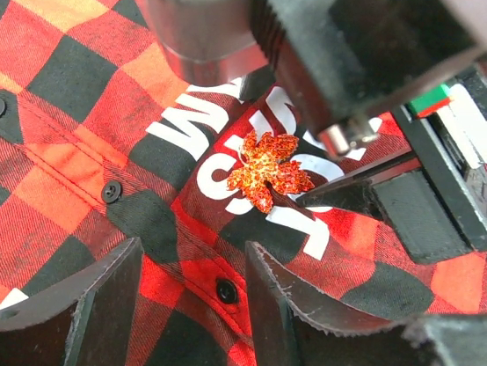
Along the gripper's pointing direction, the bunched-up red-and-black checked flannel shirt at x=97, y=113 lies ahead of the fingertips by 0.08 meters.
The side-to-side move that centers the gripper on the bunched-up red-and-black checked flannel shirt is 0.06 meters to the left.
